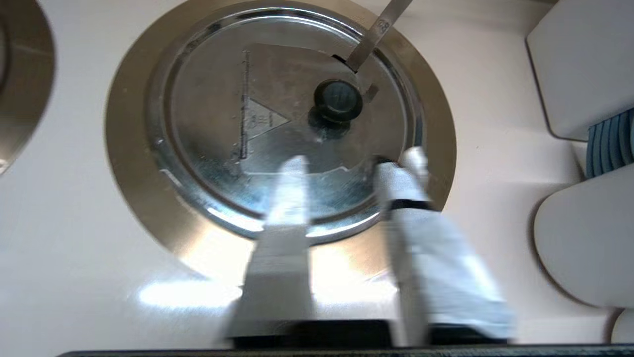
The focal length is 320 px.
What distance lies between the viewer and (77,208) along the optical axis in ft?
0.773

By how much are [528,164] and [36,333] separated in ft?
1.407

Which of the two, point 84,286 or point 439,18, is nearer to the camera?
point 84,286

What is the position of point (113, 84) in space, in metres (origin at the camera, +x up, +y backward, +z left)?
(0.080, -0.268, 0.174)

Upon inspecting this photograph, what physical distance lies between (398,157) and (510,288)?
151mm

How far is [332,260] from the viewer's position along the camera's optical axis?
25.1 cm

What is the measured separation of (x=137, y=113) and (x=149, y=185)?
0.207 ft

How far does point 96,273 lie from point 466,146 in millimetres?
334

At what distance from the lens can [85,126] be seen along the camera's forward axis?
0.838 feet

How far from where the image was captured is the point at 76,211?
0.235m

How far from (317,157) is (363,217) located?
0.064m

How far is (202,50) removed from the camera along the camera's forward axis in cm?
28.5

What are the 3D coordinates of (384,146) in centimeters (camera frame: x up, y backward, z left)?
(3.0, -28.9, -5.9)

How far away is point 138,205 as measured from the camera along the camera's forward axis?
24.3 centimetres

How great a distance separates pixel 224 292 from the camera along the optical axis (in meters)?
0.237

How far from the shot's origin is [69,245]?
227 millimetres

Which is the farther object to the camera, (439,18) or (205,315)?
(439,18)

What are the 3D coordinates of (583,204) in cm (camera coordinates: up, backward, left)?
(-1.9, -24.2, -20.2)

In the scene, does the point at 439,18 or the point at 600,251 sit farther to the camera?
the point at 439,18

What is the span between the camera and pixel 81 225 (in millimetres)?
233

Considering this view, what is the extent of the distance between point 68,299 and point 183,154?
4.95 inches
